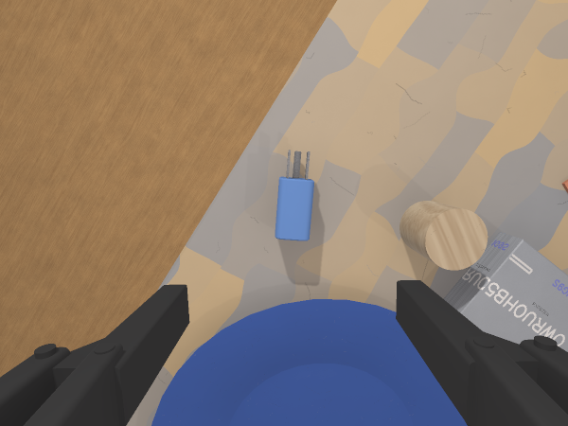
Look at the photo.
Of the surface at 206,236 and the cylinder at pixel 444,234, the camera is farther from the surface at 206,236.
The actual distance between the cylinder at pixel 444,234 and the box at pixel 523,297 is close to 8.6 centimeters.
The straight-line distance between the surface at 536,283 and the charger at pixel 294,203 is 17.7 centimeters.
